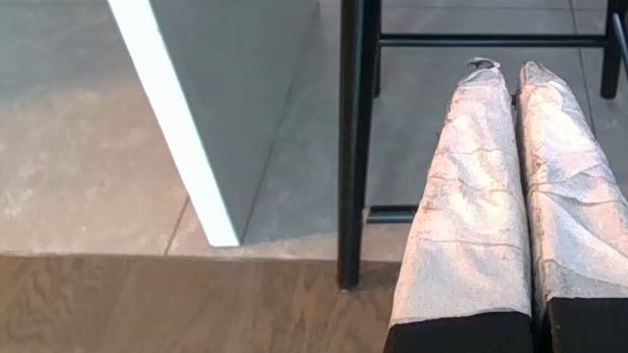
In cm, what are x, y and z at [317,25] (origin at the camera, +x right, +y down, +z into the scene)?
(1.1, -29.4, 129.6)

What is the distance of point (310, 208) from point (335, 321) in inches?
7.55

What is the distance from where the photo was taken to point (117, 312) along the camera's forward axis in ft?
3.042

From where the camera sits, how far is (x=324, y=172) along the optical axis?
1.036 m

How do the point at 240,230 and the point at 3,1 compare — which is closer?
the point at 240,230

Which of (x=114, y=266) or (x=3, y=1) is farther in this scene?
(x=3, y=1)

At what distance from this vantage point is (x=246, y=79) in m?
0.955

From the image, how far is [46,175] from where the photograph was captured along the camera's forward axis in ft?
3.670

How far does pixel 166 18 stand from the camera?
0.716 m

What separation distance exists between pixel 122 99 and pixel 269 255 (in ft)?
1.484

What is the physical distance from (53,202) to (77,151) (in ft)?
0.344

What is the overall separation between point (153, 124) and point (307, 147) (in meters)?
0.270

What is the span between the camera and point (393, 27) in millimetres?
1269

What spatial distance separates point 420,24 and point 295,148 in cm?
38.6

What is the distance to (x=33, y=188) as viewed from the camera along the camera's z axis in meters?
1.105

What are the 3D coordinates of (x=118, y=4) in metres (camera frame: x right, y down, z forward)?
(-0.185, -0.169, 0.687)

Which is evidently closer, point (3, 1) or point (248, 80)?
point (248, 80)

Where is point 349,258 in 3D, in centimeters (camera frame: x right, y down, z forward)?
(4.9, 10.2, 85.1)

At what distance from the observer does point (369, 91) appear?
2.256ft

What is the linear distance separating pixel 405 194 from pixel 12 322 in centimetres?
52.9

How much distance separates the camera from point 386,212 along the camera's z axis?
0.807 meters
